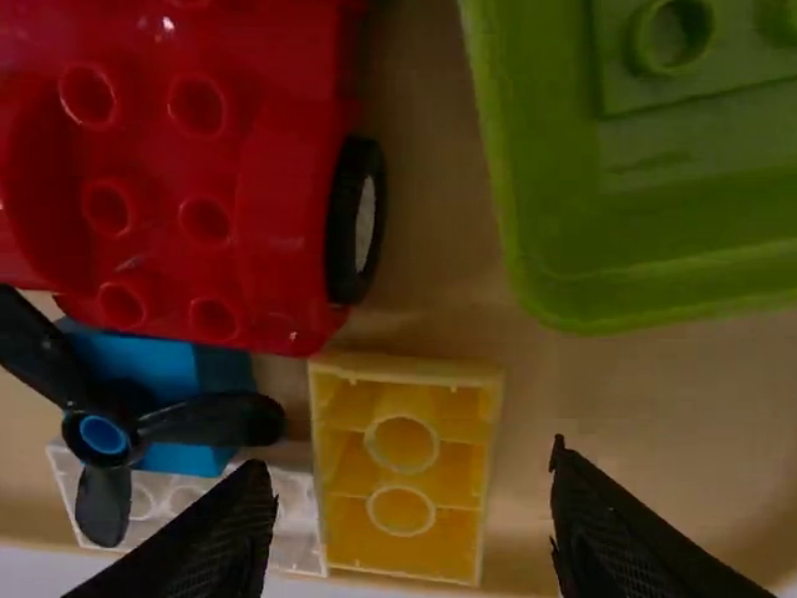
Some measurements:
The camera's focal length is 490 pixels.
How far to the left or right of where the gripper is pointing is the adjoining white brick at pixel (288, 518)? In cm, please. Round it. 3 cm left
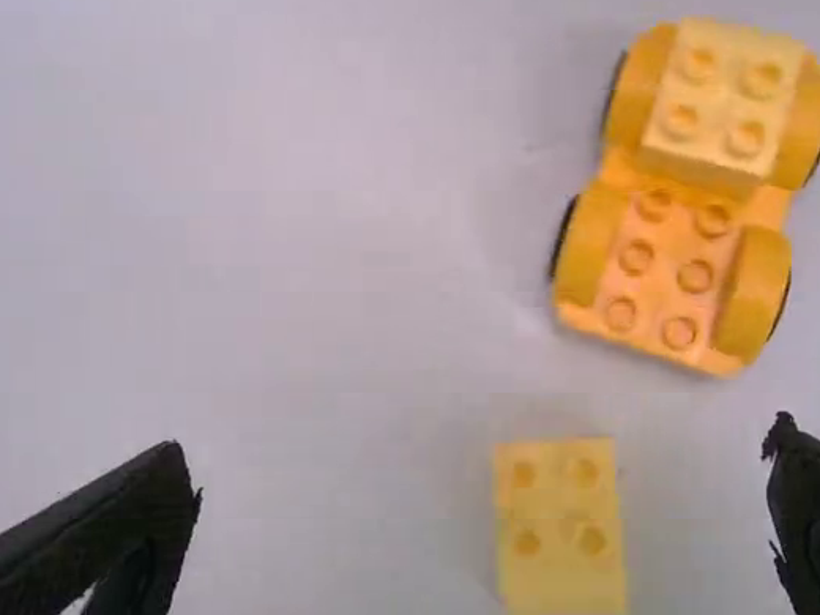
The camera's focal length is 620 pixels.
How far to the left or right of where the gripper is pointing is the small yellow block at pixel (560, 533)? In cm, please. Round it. 2 cm right
